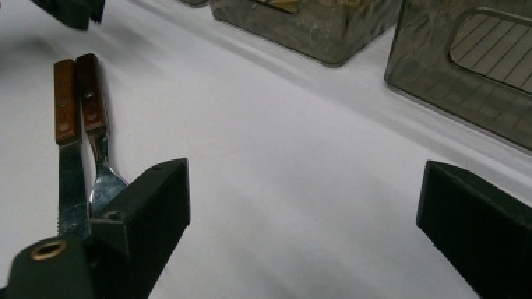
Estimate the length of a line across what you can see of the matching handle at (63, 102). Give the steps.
Real size ≈ 1.7 cm
Endpoints: (55, 102), (78, 102)
Size in the image = 78 − 55 = 23 px
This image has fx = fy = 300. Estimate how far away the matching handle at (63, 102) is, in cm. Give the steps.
Distance from the camera = focal length × real size / size in the image = 300 × 1.7 / 23 = 22.2 cm
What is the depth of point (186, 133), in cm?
19.4
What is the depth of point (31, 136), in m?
0.21
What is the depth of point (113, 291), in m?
0.06
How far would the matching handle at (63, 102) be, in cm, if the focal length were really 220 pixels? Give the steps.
Distance from the camera = focal length × real size / size in the image = 220 × 1.7 / 23 = 16.3 cm
